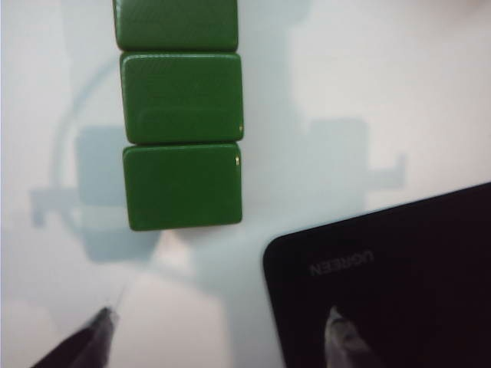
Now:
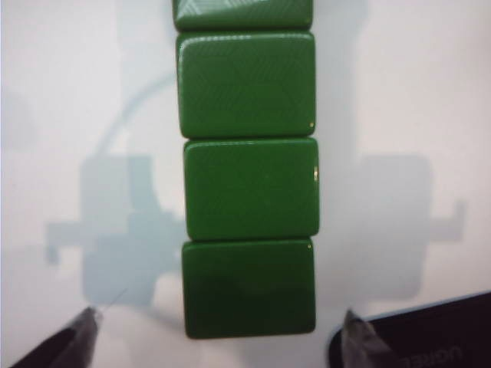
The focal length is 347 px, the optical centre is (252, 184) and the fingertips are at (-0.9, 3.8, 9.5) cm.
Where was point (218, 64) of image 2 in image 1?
out of view
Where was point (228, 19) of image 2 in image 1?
out of view
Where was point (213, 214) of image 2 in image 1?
[149, 119]
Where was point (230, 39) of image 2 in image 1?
out of view
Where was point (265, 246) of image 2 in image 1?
[196, 149]
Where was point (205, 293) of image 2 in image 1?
[144, 189]
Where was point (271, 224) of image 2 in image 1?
[201, 129]
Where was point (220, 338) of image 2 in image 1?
[160, 228]
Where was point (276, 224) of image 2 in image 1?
[206, 129]
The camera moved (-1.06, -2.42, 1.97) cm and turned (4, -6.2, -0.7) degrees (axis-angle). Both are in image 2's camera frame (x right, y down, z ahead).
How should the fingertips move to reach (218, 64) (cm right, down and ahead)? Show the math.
Match in image 1: out of view, so can't triangulate
Depth ≈ 10.7 cm
Right of the camera = (x − centre x) × depth ÷ focal length = (218 − 252) × 10.7 ÷ 347 = -1.0 cm
Down from the camera = (y − centre y) × depth ÷ focal length = (64 − 184) × 10.7 ÷ 347 = -3.7 cm
Offset = (right, down, depth) − fingertips = (-1.0, -3.7, 10.7) − (-0.9, 3.8, 9.5) = (-0.1, -7.5, 1.2) cm
Would the fingertips close on that exact spot? no
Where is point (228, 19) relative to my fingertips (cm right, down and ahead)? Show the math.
Match in image 1: out of view, so can't triangulate
Depth ≈ 10.6 cm
Right of the camera = (x − centre x) × depth ÷ focal length = (228 − 252) × 10.6 ÷ 347 = -0.7 cm
Down from the camera = (y − centre y) × depth ÷ focal length = (19 − 184) × 10.6 ÷ 347 = -5.0 cm
Offset = (right, down, depth) − fingertips = (-0.7, -5.0, 10.6) − (-0.9, 3.8, 9.5) = (0.2, -8.8, 1.1) cm
Would the fingertips close on that exact spot? no
